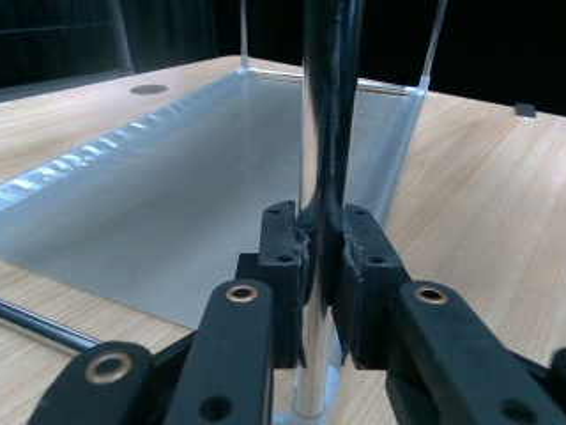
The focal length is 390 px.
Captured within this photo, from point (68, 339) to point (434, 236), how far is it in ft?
0.710

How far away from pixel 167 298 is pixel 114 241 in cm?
6.6

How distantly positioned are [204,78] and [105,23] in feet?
4.708

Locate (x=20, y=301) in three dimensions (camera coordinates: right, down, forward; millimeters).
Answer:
(-136, 46, 195)

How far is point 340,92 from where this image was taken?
0.073m

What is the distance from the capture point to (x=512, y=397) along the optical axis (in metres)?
0.049

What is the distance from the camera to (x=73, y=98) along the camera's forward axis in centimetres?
49.1

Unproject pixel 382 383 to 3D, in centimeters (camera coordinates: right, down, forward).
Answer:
(4.2, 7.2, 16.2)

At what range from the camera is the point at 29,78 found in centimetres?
160.0

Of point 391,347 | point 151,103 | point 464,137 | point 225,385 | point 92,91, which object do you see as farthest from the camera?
point 92,91

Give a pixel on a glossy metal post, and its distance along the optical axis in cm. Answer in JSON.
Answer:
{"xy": [329, 107], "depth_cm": 7.4}

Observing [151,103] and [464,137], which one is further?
[151,103]

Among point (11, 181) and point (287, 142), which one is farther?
point (287, 142)

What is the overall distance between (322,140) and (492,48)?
3.112ft

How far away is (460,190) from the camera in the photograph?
0.999 feet

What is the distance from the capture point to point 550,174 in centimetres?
33.2

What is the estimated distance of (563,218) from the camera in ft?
0.891

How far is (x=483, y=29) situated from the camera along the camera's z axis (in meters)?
0.833
